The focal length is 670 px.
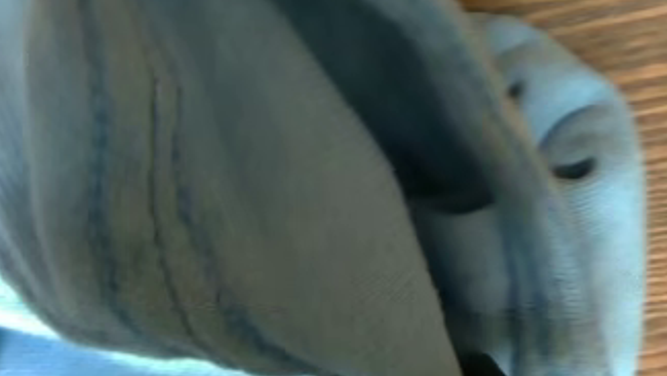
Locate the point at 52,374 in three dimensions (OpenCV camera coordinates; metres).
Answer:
(-0.051, 0.034, 0.132)

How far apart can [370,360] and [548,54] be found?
0.227ft

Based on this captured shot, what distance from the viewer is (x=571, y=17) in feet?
0.432

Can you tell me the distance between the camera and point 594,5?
0.130m

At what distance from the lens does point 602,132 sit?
11.2cm

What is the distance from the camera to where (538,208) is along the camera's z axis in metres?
0.105

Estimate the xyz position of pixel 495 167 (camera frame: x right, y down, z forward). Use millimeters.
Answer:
(27, -3, 107)

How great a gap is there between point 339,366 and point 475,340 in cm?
3.0

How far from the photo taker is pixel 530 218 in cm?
10.5

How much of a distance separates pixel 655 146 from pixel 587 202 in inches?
1.97

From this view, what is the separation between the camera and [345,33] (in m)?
0.112

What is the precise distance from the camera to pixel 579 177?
0.358ft

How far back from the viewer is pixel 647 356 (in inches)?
7.04

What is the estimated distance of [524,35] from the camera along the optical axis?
127 millimetres

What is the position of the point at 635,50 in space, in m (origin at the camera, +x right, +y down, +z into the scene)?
(0.064, -0.029, 0.134)
